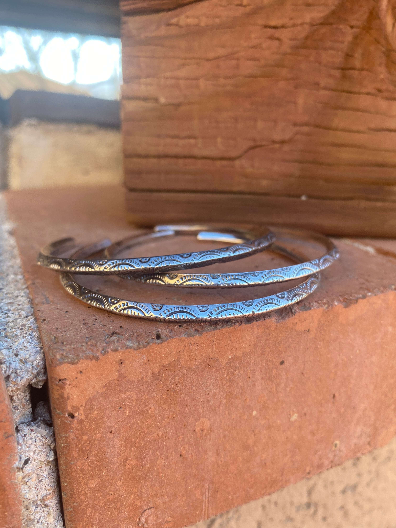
Tell me how far it is between the surface at (180, 80) and the stamped silver bracelet at (187, 309). (Unit: inches) Digits only. 3.0
How far away from the viewer does the surface at (318, 78) sit in inches? Digits only. 5.3
hey which is further back, the stamped silver bracelet at (187, 309) or the surface at (180, 25) surface at (180, 25)
How far apart, point to point, are the surface at (336, 110) and the surface at (180, 25) in inches? Digits only. 2.1
At what distance from the camera does the surface at (336, 110) appear in inches? Digits only. 5.5
Estimate the distance from the camera to the surface at (180, 80). (Unit: inches) Digits only. 5.5
